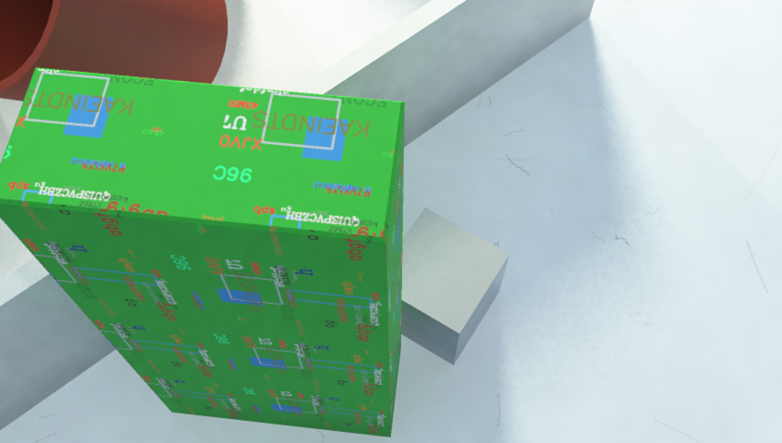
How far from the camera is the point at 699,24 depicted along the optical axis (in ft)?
1.378

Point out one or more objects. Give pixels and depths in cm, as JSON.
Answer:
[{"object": "cube", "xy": [446, 283], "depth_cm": 32.0}]

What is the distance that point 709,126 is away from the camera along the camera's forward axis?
1.291 feet

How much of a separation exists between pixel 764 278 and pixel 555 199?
91 mm

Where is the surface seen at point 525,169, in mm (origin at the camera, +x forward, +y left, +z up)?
(384, -59, 23)

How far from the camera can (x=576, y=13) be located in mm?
409

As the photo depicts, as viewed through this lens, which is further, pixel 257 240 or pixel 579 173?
pixel 579 173

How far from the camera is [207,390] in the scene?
0.985ft

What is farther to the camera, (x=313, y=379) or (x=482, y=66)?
(x=482, y=66)

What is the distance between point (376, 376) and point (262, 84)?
0.185m

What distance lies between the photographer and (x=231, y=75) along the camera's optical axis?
40.4cm

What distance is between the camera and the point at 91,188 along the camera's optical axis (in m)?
0.184

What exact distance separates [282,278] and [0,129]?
247mm

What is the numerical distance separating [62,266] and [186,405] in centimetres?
12.5

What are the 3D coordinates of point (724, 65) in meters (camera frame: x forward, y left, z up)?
(0.409, -0.156, 0.073)

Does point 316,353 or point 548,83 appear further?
point 548,83

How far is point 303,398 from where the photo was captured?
0.294 m

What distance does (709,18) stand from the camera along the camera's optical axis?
42.1 cm
